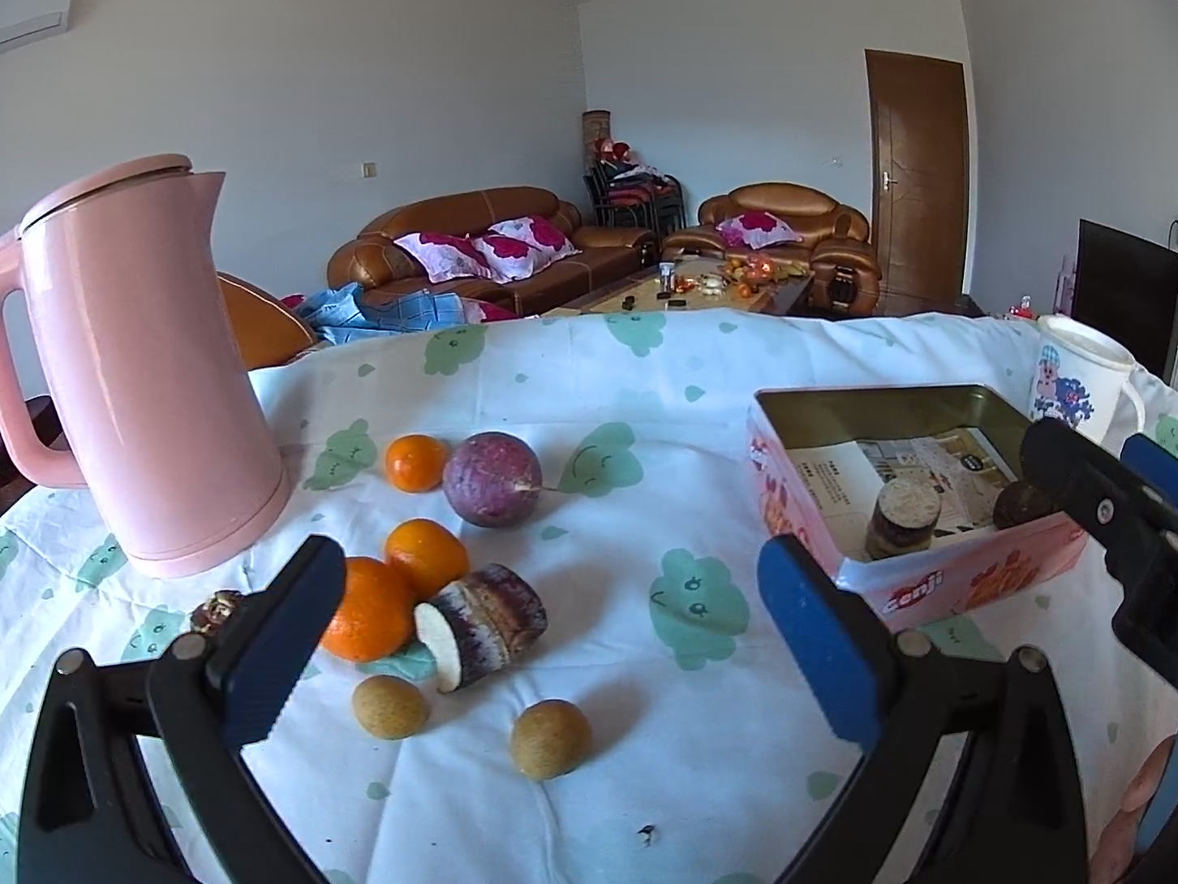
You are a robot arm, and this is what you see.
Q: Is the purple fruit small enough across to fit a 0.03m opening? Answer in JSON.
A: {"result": false}
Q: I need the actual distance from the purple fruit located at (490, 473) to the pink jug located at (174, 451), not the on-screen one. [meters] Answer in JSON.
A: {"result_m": 0.180}
